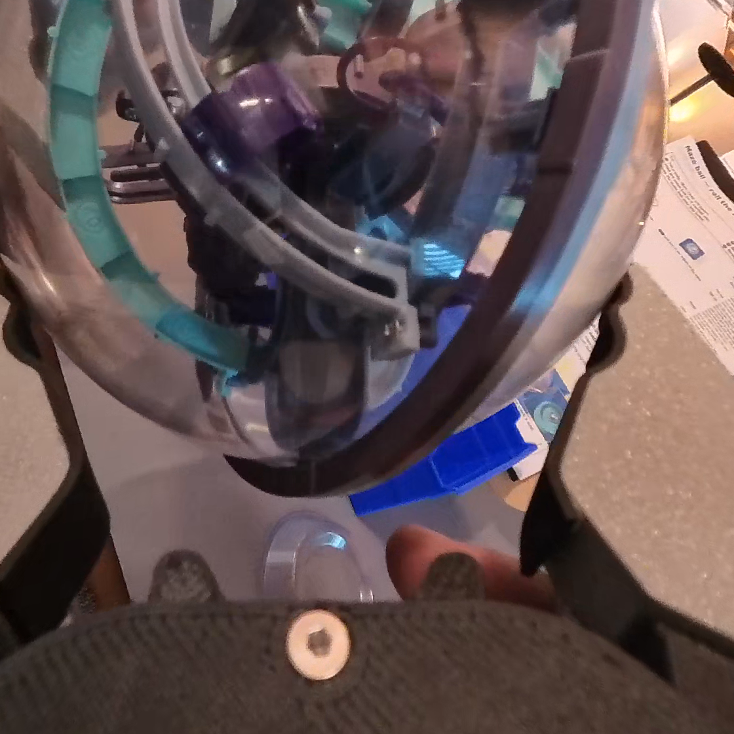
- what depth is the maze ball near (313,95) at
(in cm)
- 8.4 centimetres
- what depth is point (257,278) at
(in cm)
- 8.9 centimetres
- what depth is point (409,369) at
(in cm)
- 9.2 centimetres
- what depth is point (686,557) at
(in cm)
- 7.0 centimetres
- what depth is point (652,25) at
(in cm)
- 7.1 centimetres
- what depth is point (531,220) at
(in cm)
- 7.7 centimetres
